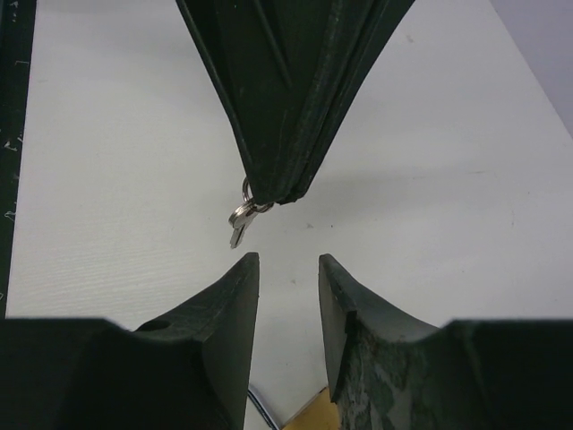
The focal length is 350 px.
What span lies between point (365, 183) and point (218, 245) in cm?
18.0

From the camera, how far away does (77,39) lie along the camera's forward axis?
0.400 metres

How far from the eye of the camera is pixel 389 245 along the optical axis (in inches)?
14.63

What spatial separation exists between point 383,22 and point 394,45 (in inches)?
18.54

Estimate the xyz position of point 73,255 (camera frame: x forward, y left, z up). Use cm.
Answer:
(30.3, 18.9, -3.2)

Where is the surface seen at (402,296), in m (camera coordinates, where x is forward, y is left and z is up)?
(0.351, -0.113, -0.077)

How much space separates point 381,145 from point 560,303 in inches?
10.53

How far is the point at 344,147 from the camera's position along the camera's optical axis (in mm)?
413

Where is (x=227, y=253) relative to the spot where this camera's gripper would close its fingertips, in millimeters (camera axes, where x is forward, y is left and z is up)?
(183, 58, -14)

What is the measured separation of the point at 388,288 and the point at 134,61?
380mm

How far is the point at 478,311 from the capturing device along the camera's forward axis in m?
0.362

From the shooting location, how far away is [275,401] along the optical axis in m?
0.289

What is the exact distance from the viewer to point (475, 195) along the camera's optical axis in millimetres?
425

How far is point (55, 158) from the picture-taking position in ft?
1.104

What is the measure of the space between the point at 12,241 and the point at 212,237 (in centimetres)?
17.0

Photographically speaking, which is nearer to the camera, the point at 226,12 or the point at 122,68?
the point at 226,12

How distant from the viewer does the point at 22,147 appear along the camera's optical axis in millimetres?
335

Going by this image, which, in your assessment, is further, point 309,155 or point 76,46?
point 76,46

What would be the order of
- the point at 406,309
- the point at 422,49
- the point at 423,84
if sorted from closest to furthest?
the point at 406,309, the point at 423,84, the point at 422,49

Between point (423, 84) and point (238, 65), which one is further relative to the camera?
point (423, 84)

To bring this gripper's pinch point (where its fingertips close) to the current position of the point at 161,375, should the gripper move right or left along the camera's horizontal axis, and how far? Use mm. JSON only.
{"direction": "left", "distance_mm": 17}

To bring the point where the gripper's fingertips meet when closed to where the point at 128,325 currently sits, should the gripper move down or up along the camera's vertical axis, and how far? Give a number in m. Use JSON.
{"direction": "down", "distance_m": 0.070}

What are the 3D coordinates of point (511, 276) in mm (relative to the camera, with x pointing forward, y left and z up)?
(387, -248, -64)

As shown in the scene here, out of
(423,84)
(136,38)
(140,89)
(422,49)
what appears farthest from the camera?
(422,49)

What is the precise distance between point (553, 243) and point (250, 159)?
45.7 centimetres

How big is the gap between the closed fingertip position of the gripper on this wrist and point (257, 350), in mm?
182

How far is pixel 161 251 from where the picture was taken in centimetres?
32.1
